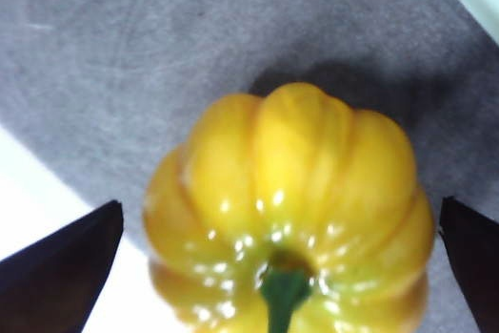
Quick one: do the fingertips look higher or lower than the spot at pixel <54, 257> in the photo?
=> higher
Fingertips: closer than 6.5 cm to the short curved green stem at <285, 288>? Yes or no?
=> yes
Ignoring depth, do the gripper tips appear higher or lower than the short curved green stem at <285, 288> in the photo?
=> higher
